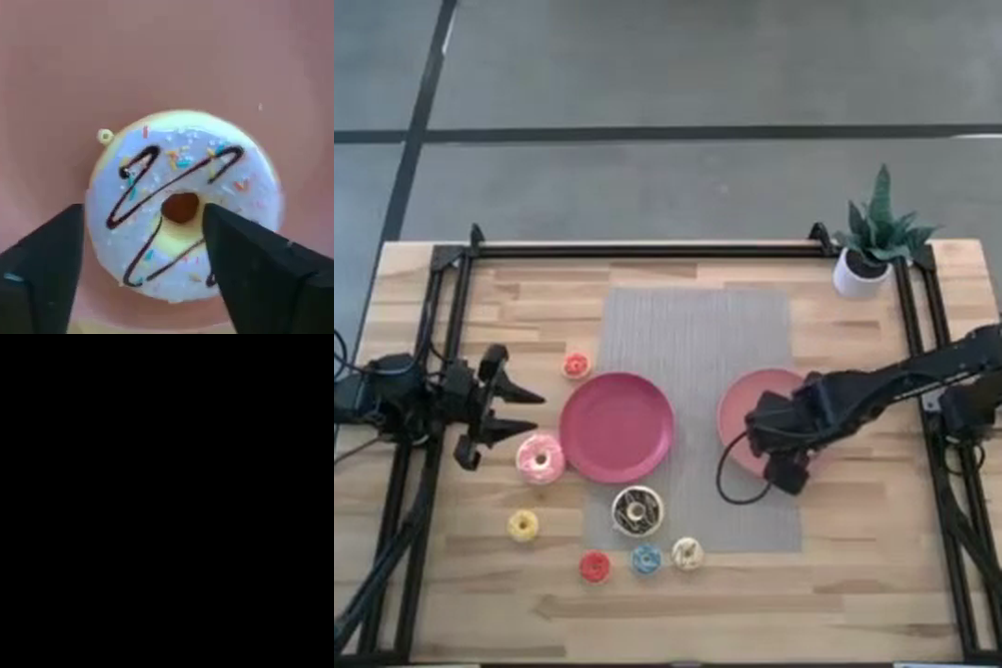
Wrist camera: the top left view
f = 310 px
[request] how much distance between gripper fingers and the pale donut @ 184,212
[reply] 34 millimeters
